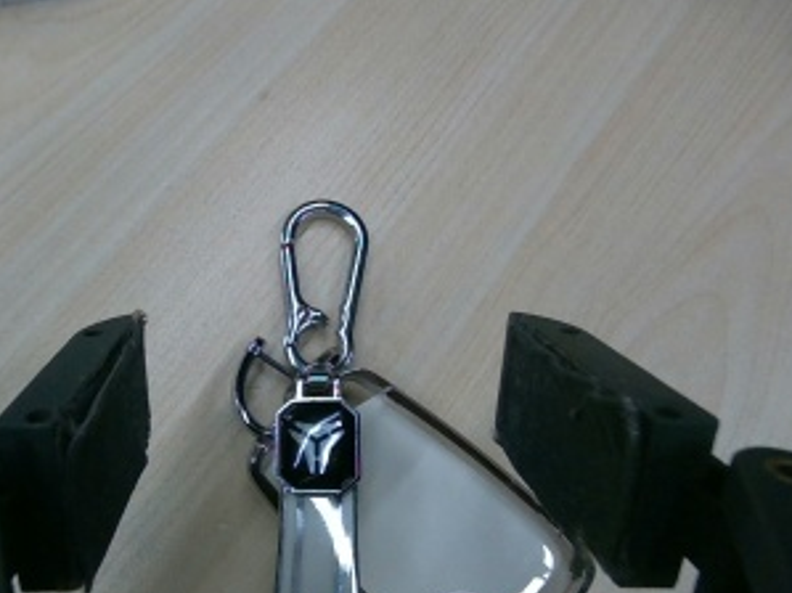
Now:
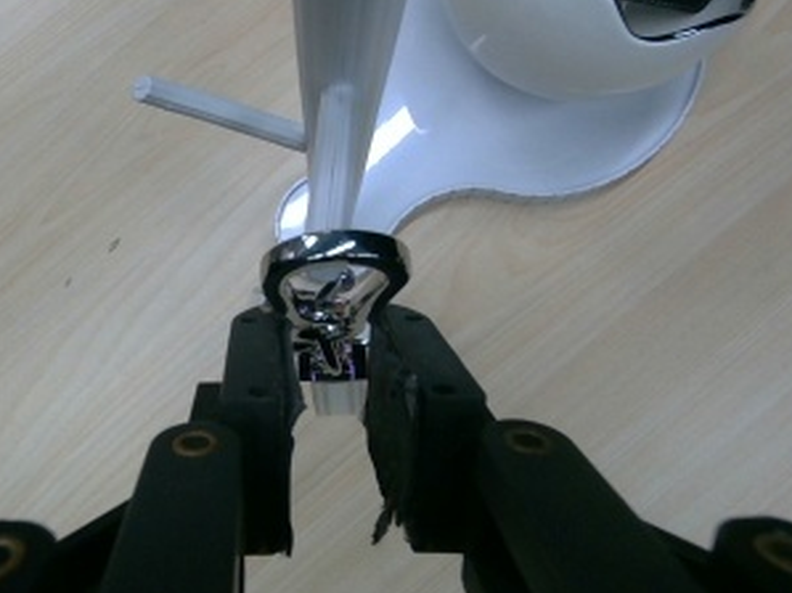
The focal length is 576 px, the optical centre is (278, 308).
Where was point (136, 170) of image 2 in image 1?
out of view
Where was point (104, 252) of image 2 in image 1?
out of view
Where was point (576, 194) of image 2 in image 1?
out of view
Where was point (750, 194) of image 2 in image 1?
out of view
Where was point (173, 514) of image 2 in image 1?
on the gripper
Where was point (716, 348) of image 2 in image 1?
[387, 175]
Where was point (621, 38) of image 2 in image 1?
out of view
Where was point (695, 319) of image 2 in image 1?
[338, 133]
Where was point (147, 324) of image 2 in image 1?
out of view
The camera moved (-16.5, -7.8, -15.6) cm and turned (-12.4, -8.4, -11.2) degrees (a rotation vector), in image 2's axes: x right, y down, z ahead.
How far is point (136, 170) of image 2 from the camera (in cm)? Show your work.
In image 1: out of view, so can't triangulate
Estimated depth ~ 32.5 cm
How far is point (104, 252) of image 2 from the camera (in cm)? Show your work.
In image 1: out of view, so can't triangulate
Estimated depth ~ 32.2 cm
